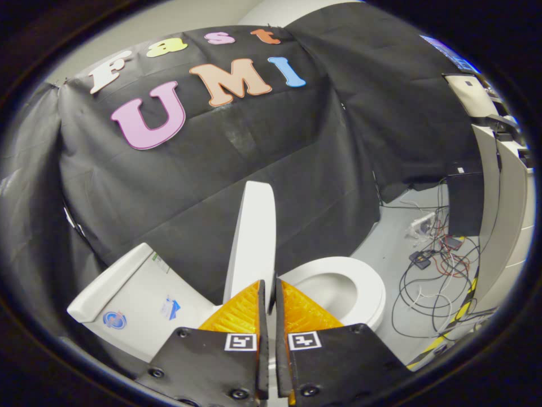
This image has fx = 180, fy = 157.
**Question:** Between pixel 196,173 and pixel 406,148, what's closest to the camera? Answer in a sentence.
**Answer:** Comparing how far pixel 196,173 and pixel 406,148 are from the camera, the nearer is pixel 196,173.

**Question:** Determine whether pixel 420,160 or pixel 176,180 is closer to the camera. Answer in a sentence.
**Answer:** Of pixel 420,160 and pixel 176,180, the shallower in depth is pixel 176,180.

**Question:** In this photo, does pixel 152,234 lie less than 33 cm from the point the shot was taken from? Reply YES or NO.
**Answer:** NO.

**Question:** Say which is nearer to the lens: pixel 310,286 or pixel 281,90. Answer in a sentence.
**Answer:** Of pixel 310,286 and pixel 281,90, nearest the camera position is pixel 310,286.

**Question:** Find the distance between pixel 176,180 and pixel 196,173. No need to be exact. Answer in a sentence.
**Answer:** The straight-line distance between pixel 176,180 and pixel 196,173 is 8 cm.

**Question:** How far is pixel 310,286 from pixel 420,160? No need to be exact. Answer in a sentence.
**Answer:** The segment joining pixel 310,286 and pixel 420,160 has a length of 117 cm.

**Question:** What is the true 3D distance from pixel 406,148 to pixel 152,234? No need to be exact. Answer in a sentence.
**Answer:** Going straight from pixel 406,148 to pixel 152,234 covers 148 cm.

